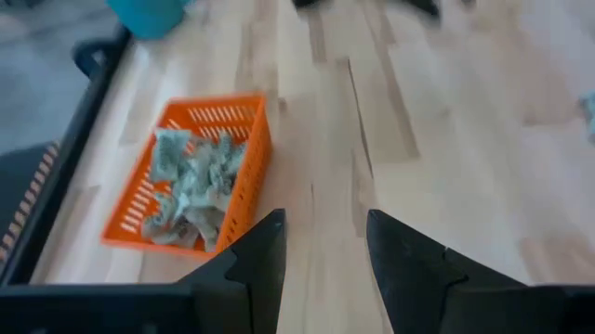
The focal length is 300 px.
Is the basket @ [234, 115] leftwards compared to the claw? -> yes
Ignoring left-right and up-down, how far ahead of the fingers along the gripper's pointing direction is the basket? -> Roughly 8.0 in.
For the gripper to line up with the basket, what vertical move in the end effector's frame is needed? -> Target offset 0.2 in up.
